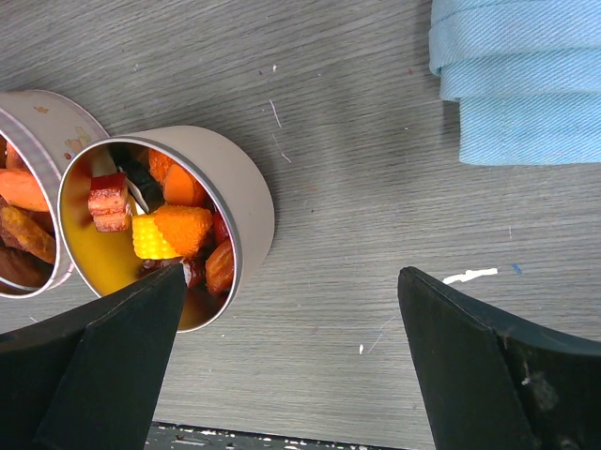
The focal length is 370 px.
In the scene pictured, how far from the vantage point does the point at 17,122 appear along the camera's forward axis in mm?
206

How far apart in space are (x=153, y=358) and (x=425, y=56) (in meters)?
0.18

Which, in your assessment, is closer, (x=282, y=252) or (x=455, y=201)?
(x=455, y=201)

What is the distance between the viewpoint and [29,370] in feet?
0.21

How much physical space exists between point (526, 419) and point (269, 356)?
240 mm

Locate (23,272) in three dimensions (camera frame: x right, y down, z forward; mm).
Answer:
(-208, 33, 278)

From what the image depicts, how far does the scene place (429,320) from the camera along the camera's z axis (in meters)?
0.11

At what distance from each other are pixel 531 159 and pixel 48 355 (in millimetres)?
184

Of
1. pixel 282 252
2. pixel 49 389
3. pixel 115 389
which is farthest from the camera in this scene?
pixel 282 252

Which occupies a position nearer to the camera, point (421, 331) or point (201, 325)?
point (421, 331)

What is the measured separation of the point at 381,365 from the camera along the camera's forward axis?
0.26 m

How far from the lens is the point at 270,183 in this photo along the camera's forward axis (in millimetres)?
234

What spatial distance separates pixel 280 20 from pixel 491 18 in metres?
0.11

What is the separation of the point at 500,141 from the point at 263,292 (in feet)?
0.58

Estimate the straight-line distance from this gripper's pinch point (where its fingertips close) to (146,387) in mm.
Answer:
65

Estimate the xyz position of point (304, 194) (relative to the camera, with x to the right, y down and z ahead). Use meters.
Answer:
(0.006, -0.022, 0.230)

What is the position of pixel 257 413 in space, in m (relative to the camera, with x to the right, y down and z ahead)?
(-0.033, 0.161, 0.318)

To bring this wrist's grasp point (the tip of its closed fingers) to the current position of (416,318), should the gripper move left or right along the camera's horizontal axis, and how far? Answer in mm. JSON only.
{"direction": "right", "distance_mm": 44}

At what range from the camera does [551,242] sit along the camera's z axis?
198mm

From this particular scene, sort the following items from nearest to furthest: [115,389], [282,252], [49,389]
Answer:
[49,389]
[115,389]
[282,252]

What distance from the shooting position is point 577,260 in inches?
7.76

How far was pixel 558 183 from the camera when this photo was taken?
0.611ft

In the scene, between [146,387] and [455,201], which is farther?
[455,201]

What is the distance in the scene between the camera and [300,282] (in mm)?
255

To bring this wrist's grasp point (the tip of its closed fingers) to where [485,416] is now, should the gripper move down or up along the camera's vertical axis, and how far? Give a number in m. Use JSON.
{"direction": "down", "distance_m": 0.024}

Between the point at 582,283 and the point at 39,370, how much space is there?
0.24m

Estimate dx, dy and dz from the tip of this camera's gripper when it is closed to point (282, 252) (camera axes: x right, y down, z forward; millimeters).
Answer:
(-7, -2, 101)
